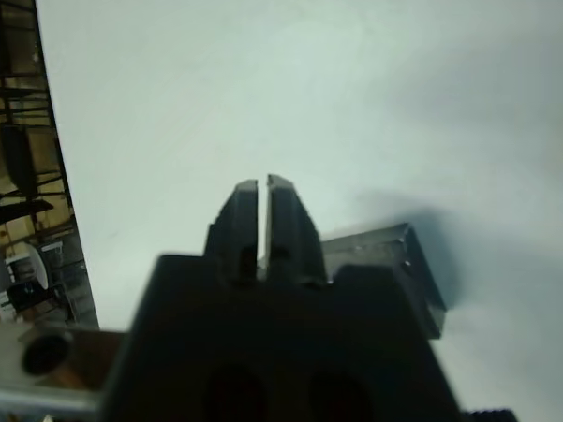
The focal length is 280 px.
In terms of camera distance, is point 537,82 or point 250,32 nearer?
point 537,82

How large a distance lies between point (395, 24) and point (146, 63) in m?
0.23

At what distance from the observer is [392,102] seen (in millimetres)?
167

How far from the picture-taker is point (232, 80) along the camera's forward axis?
21.9 centimetres

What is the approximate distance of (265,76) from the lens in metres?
0.20

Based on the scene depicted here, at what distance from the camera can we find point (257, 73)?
207mm

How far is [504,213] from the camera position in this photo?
0.510ft

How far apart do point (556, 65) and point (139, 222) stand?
399 millimetres

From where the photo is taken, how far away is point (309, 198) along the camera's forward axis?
0.21 m

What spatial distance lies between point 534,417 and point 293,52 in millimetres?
280

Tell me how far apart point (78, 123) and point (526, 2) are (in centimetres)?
47.4

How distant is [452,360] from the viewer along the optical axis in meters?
0.19

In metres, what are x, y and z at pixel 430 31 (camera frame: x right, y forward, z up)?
(0.078, 0.149, 0.094)

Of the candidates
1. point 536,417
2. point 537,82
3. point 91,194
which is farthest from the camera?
point 91,194

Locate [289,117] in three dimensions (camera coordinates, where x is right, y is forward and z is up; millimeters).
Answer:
(6, 204, 69)

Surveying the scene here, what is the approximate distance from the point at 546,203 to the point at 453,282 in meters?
0.06

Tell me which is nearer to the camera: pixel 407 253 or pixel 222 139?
pixel 407 253

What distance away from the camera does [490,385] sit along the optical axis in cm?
18.2

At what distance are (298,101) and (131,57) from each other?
0.20 m

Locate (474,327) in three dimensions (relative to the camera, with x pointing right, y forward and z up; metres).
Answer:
(0.119, 0.179, -0.072)

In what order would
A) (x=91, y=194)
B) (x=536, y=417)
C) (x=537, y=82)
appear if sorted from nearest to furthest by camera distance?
(x=537, y=82) < (x=536, y=417) < (x=91, y=194)

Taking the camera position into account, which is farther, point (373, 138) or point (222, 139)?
point (222, 139)

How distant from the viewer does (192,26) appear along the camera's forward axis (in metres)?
0.23
